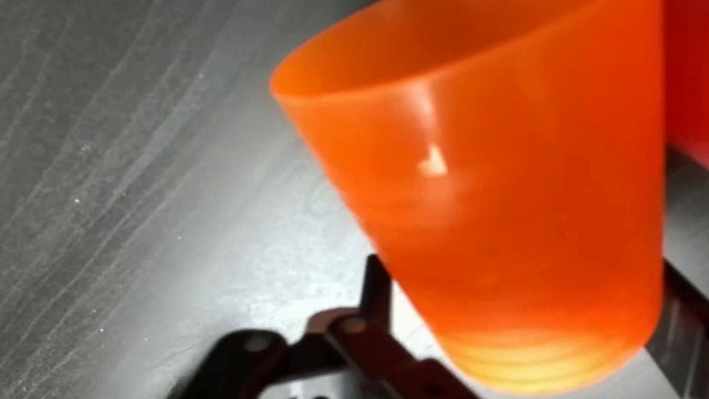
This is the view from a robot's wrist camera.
The camera sees the surface at x=624, y=50 at a depth of 8.8cm.
The surface at x=47, y=171 is at a depth of 19.5cm.
Between the surface at x=522, y=102 and the surface at x=358, y=195, the lens is nearest to the surface at x=522, y=102.
The real-world distance between the surface at x=358, y=195 and the surface at x=503, y=316 is approximately 3.8cm.
